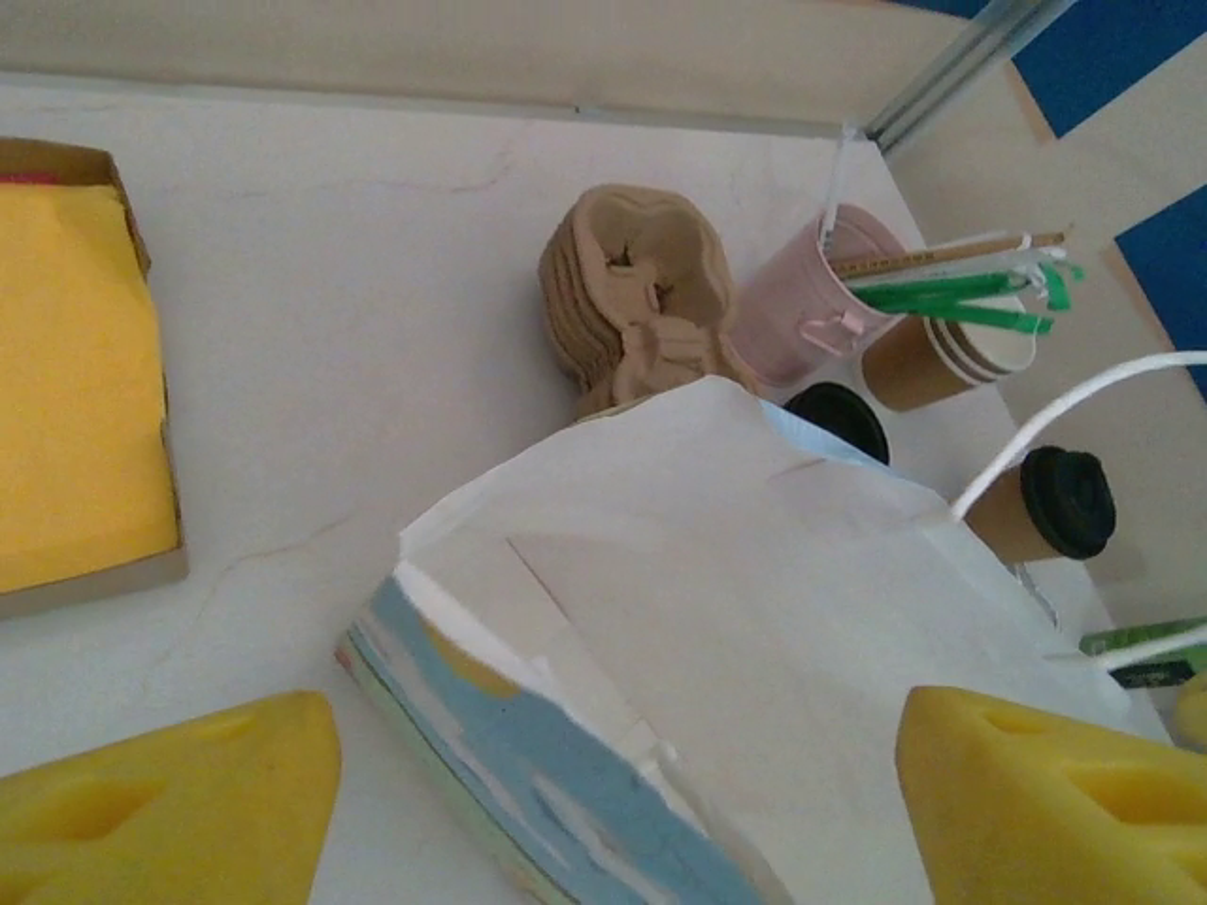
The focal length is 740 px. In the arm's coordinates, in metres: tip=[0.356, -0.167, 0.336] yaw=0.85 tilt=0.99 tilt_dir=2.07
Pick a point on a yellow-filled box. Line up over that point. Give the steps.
Yellow-filled box: at (74, 378)
Spot straight below the gripper: (309, 788)
Error right in the picture ≈ -0.135 m
Error up in the picture ≈ 0.172 m
Picture right, in the arm's axes = (cos(yaw), sin(yaw)) = (cos(0.85), sin(0.85)) = (0.660, 0.751)
Picture up, in the arm's axes = (-sin(yaw), cos(yaw)) = (-0.751, 0.660)
Move = error right * picture right + error up * picture up = -0.135 * (0.660, 0.751) + 0.172 * (-0.751, 0.660) = (-0.218, 0.012) m
New position = tip + move = (0.356, -0.167) + (-0.218, 0.012) = (0.138, -0.155) m
Length of the move = sqrt((-0.218)^2 + 0.012^2) = 0.218 m
Lined up before the move (within 0.02 m)? 0.218 >= 0.02, so no
